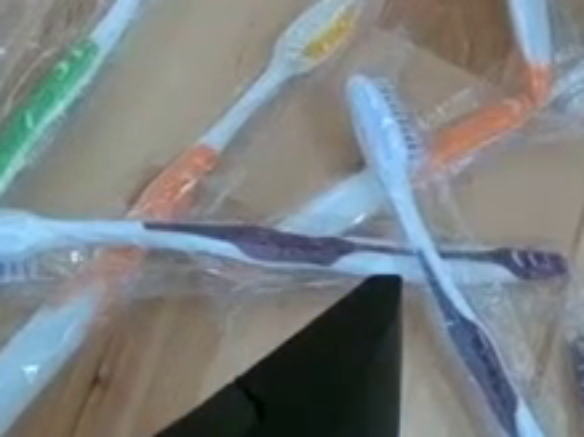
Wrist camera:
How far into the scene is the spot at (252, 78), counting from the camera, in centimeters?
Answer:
Roughly 26.3 centimeters.
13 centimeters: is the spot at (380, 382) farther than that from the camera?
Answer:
No.
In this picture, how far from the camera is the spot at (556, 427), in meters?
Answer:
Roughly 0.255 meters.
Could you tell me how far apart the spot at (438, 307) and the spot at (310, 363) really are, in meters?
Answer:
Roughly 0.170 meters.
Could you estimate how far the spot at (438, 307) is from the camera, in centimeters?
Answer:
Roughly 24.5 centimeters.
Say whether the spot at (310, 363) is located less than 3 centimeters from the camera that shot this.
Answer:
No.
